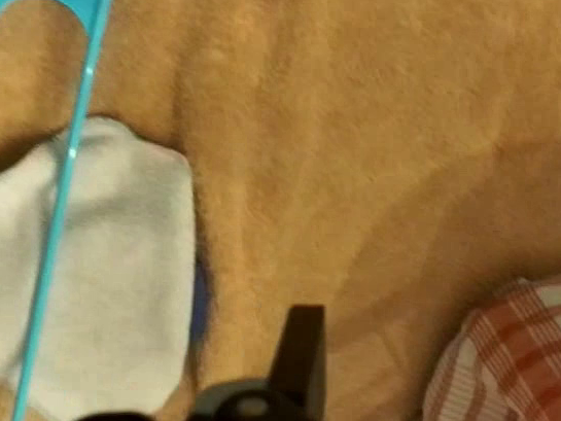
- Where in the image can you see a white cloth?
- (130,292)
- please estimate depth for pixel (271,412)
- 4.4 inches
- Depth reading at pixel (488,152)?
- 20.8 inches
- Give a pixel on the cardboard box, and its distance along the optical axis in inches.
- cardboard box not found
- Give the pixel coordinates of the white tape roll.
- not found
